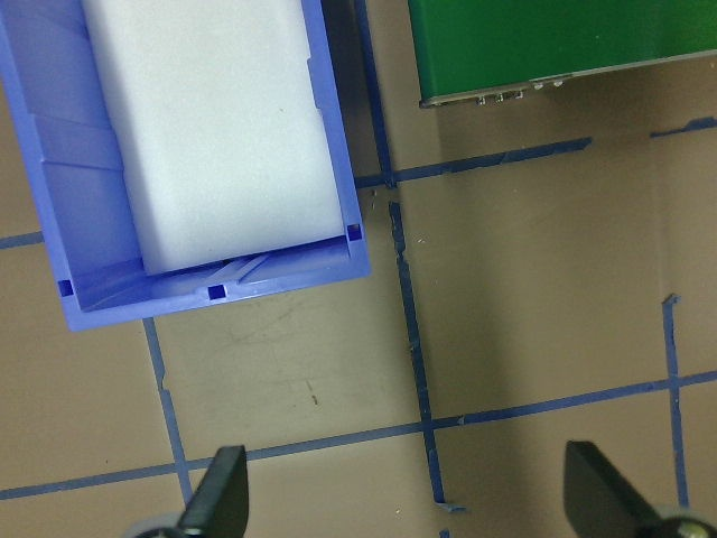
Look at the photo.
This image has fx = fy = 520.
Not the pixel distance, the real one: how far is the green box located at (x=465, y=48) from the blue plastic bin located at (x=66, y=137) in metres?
0.286 metres

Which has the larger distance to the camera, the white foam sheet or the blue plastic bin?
The white foam sheet

